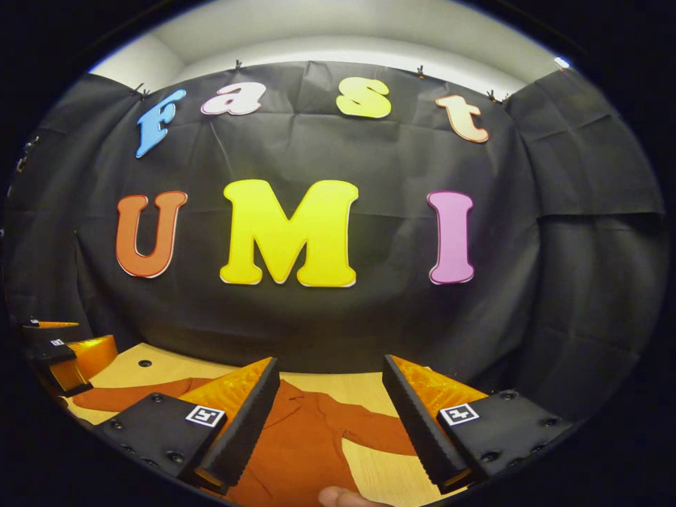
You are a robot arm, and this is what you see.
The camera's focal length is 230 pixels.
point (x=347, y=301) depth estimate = 0.57 meters.
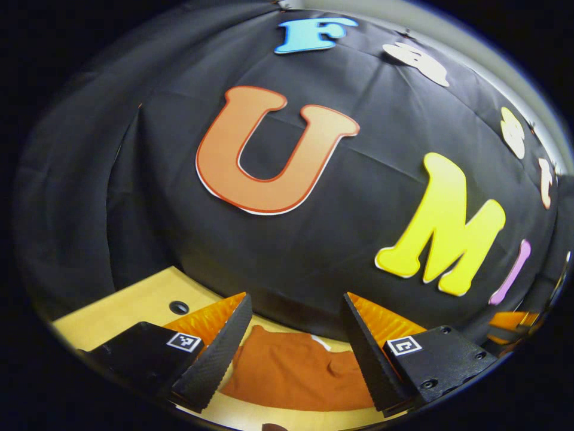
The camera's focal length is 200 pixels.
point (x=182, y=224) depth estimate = 0.38 meters.
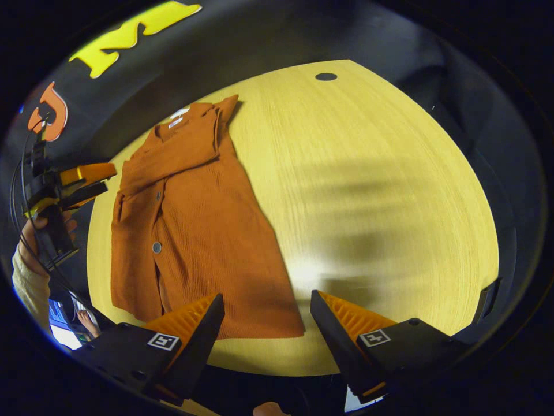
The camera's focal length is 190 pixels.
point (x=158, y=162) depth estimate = 0.37 meters.
